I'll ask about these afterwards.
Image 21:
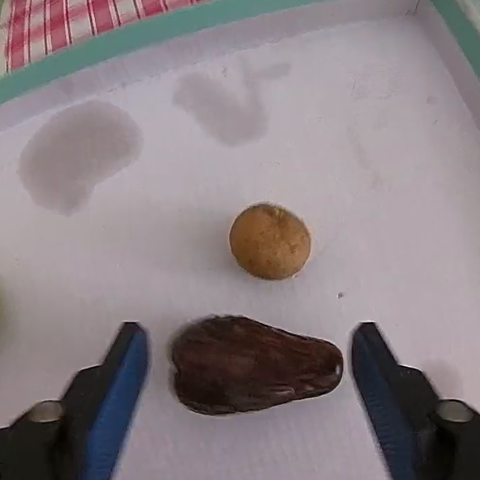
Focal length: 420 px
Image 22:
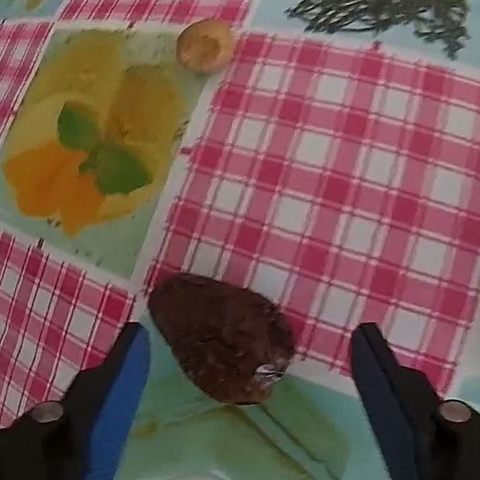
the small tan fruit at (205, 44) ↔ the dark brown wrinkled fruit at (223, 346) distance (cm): 11.3
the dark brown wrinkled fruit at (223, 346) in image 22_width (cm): 3.4
